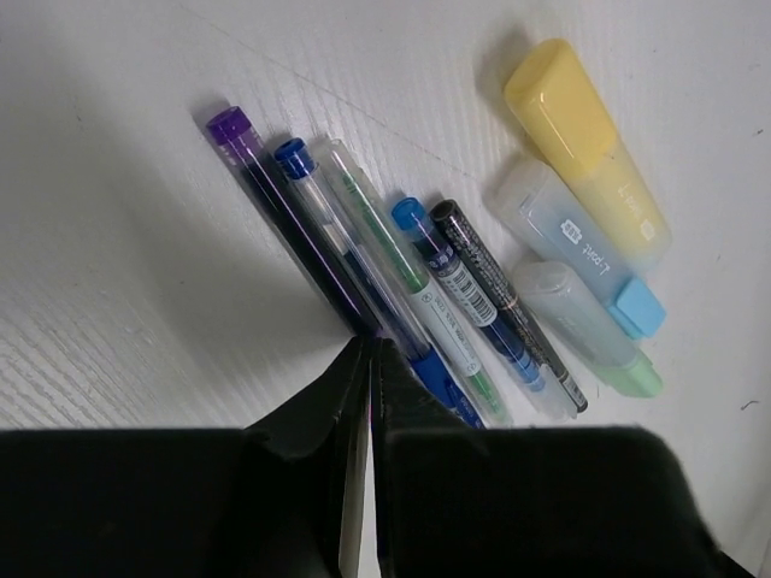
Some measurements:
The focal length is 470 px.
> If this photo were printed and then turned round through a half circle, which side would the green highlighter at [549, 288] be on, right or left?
Left.
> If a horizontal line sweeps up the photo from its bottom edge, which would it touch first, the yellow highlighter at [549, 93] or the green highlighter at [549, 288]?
The green highlighter.
